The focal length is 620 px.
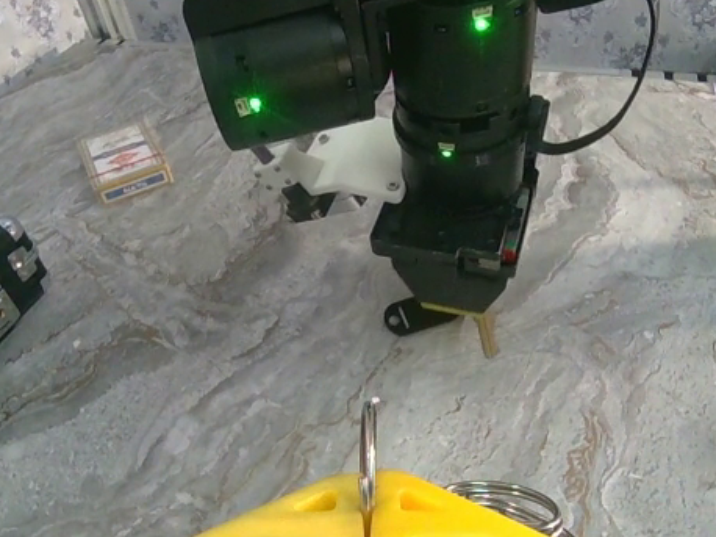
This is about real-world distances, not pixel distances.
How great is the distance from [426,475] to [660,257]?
0.215 m

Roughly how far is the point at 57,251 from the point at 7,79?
359 millimetres

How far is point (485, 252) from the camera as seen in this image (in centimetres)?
27.1

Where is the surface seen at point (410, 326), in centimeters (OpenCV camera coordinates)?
(3.1, 3.4, 36.0)

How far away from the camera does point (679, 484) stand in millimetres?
284

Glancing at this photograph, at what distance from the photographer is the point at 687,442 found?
0.299 meters

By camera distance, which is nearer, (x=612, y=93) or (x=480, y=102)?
(x=480, y=102)

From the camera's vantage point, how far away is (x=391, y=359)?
35.2 cm

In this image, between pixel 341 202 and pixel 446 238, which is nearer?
pixel 446 238

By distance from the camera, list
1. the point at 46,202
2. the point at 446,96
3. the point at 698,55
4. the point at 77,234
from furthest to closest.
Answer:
the point at 698,55, the point at 46,202, the point at 77,234, the point at 446,96

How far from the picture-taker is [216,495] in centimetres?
30.1

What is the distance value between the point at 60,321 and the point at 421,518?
382mm

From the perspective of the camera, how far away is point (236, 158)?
519mm

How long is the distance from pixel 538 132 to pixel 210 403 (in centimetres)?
22.4

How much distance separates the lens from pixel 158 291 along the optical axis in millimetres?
410

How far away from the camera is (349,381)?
0.344m

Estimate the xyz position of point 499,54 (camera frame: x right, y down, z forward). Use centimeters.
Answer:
(5.1, -7.7, 22.1)

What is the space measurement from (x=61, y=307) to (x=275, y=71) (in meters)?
0.274

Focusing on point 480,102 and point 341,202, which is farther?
point 341,202

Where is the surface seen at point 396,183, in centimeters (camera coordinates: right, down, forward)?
(1.8, -4.0, 29.4)

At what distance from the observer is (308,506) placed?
0.079 m

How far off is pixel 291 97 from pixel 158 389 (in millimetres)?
207

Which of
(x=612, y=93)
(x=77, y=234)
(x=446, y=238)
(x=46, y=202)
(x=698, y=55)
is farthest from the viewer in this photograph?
(x=698, y=55)
